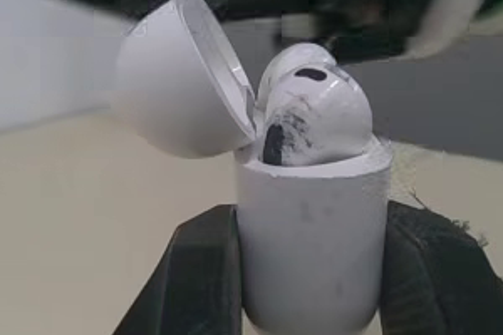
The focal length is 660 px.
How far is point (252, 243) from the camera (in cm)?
8.6
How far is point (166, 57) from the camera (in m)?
0.083
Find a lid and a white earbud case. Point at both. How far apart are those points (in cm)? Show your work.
Lid: pixel (175, 82), depth ≈ 8.3 cm
White earbud case: pixel (307, 255), depth ≈ 8.2 cm
Difference in the image plane ≈ 2.7 cm
Depth difference = 8.3 - 8.2 = 0.1 cm
Straight-line distance = sqrt(difference in the image plane^2 + depth difference^2) = sqrt(2.7^2 + 0.1^2) = 2.7 cm
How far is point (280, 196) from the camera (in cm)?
8.1
